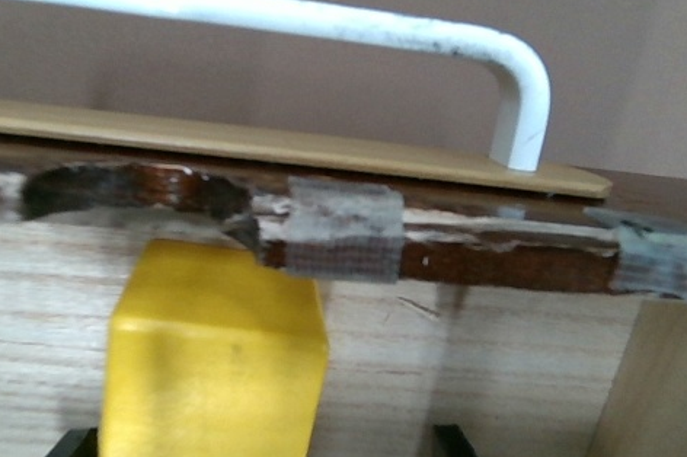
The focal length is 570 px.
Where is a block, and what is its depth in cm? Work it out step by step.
Location: (214, 373)
Edges: (106, 362), (323, 382)
Apparent size = √((323 − 106)² + (382 − 362)²) = 218 px
Physical size ≈ 4.9 cm
Depth = focal length × physical size ÷ apparent size = 570 × 4.9 ÷ 218 = 12.8 cm
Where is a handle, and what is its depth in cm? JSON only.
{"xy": [200, 3], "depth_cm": 11.6}
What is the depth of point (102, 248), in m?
0.17
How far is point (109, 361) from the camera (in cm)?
12.4
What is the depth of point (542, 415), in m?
0.20
